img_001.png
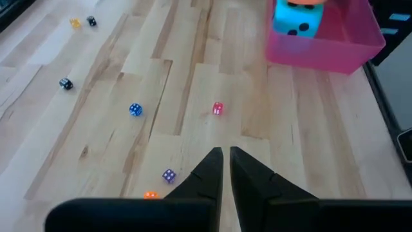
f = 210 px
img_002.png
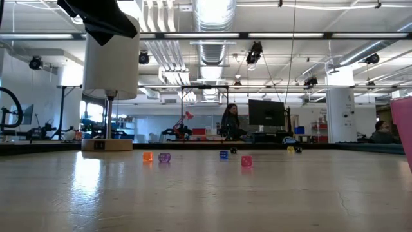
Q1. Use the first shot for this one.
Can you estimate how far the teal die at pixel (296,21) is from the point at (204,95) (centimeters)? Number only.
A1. 20.7

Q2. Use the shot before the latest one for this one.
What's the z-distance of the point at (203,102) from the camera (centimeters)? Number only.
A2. 34.3

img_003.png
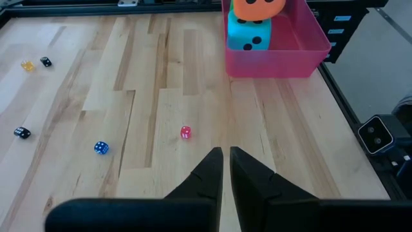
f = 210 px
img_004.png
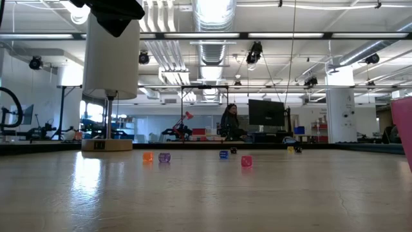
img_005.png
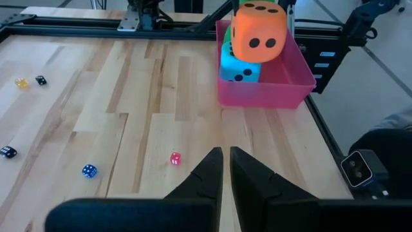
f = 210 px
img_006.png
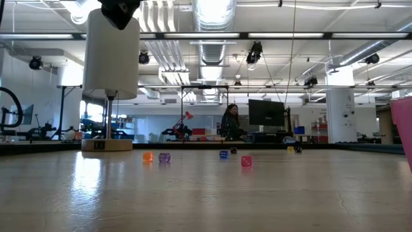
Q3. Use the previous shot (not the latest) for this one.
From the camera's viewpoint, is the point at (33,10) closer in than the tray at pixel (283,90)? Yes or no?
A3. no

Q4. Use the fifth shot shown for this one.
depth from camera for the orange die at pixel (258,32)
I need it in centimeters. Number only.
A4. 34.1

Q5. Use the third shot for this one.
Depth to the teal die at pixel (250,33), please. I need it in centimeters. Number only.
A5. 37.5

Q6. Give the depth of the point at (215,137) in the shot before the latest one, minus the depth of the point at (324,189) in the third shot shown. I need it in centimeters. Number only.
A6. 9.0

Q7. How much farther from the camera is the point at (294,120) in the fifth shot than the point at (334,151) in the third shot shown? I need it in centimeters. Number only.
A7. 9.6

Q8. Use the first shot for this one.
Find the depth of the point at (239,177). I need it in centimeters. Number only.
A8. 8.5

